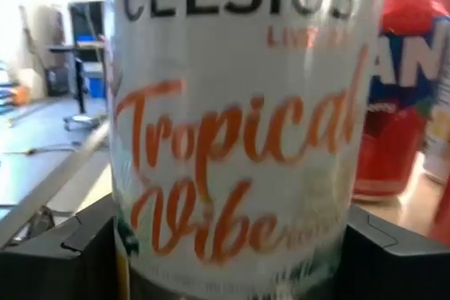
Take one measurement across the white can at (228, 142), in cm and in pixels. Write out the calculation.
Actual span ≈ 5.1 cm
Opposite edges: (110, 142), (359, 142)
Span in pixels = 359 − 110 = 249 px
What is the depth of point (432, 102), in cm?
16.4
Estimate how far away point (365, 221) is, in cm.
7.0
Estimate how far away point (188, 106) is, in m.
0.050
